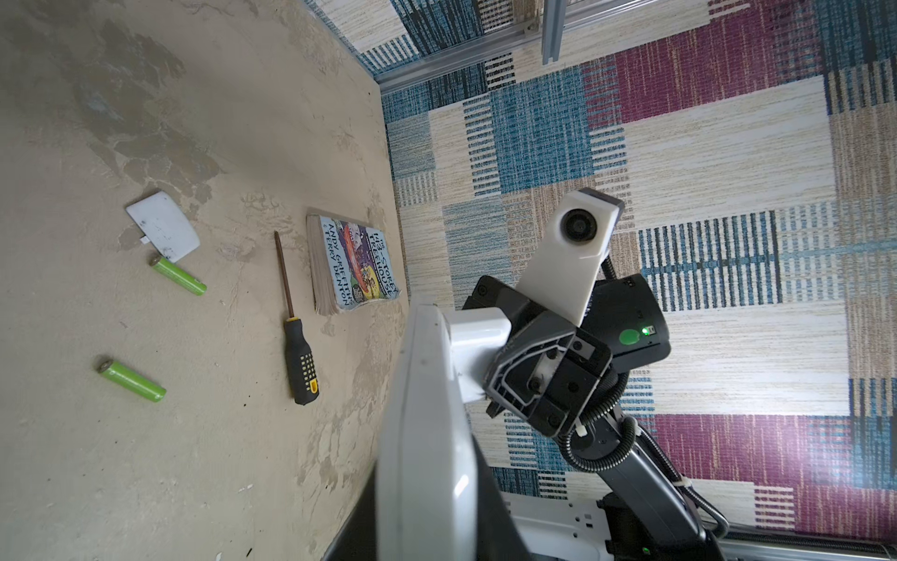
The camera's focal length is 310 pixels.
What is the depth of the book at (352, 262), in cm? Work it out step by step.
Physical size ≈ 12.4 cm
Opposite edges: (347, 221), (358, 305)
Size in the image = √((358 - 347)² + (305 - 221)²) = 85 px
Depth = focal length × physical size / size in the image = 310 × 12.4 / 85 = 45.2 cm
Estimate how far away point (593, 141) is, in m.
0.648
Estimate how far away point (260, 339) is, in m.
0.338
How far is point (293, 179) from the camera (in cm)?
41.7
